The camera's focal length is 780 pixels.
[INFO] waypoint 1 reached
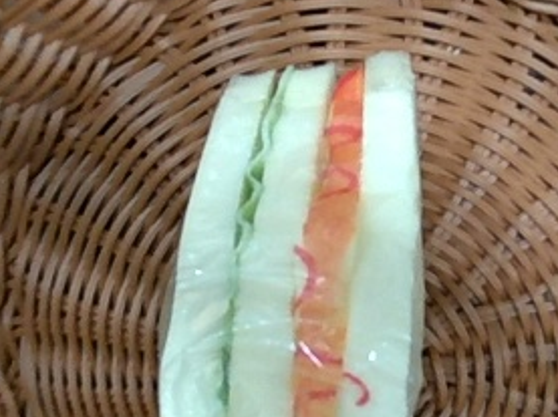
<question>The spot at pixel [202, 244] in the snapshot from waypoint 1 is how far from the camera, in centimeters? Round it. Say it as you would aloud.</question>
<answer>Sixteen centimetres.</answer>
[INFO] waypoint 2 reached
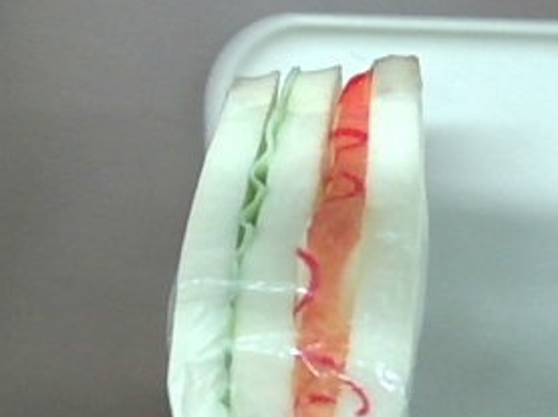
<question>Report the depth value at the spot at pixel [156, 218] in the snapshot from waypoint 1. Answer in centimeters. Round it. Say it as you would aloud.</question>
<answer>Twenty-four centimetres.</answer>
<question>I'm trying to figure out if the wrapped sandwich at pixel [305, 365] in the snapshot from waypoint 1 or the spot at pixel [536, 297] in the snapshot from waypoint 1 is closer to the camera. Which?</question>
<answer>The wrapped sandwich at pixel [305, 365] in the snapshot from waypoint 1.</answer>
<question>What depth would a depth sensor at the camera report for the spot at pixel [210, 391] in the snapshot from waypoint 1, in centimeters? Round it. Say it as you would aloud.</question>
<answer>Fifteen centimetres.</answer>
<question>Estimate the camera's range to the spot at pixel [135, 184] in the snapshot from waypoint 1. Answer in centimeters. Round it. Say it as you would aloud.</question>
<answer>Twenty-four centimetres.</answer>
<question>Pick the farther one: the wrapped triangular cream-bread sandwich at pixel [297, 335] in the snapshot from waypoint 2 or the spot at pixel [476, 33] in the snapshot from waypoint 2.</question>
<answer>The spot at pixel [476, 33] in the snapshot from waypoint 2.</answer>
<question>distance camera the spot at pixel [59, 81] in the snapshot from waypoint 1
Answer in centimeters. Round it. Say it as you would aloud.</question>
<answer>Twenty-two centimetres.</answer>
